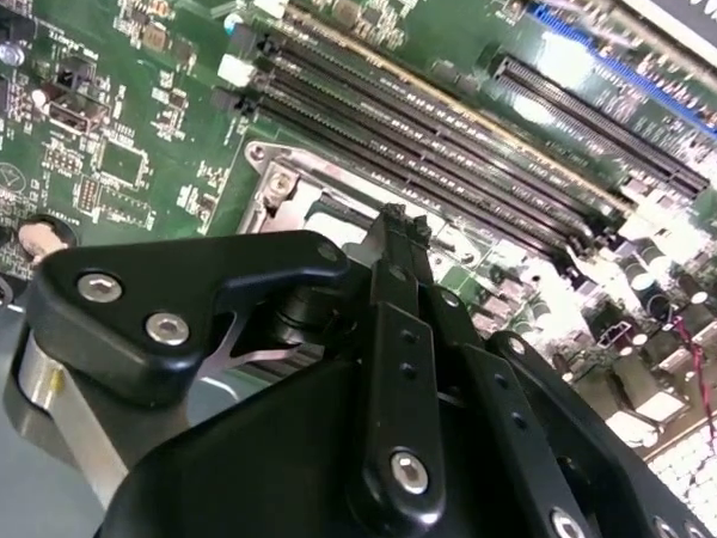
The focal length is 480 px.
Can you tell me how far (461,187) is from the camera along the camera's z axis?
0.582ft

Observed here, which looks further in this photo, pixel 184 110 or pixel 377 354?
pixel 184 110

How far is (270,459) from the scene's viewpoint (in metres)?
0.063

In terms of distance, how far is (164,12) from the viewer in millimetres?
151

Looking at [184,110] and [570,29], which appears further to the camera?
[184,110]

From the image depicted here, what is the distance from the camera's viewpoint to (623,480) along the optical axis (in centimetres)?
8.4

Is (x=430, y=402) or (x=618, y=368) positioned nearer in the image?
(x=430, y=402)

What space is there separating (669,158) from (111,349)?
0.581 feet

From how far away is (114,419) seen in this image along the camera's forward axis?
67 mm

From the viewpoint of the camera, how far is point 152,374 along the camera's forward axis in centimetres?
6.7

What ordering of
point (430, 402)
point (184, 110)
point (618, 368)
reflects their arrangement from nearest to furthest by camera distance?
point (430, 402), point (184, 110), point (618, 368)

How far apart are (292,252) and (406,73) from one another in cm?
6.1

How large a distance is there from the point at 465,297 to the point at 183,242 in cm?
14.4

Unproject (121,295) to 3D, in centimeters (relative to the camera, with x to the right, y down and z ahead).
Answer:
(-3.7, 0.4, 7.3)

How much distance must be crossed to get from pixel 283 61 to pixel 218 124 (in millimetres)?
36

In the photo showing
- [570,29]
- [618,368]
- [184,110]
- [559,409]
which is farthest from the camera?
[618,368]

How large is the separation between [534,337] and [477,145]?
0.310ft

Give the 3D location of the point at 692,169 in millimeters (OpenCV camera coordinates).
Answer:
(123, -37, 172)

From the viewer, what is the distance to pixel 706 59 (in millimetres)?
89

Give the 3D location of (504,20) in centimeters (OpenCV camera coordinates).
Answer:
(4.6, -7.8, 14.8)

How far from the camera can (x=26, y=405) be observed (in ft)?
0.254

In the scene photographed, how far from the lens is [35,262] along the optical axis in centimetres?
20.0

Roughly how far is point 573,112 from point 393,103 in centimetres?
5.9
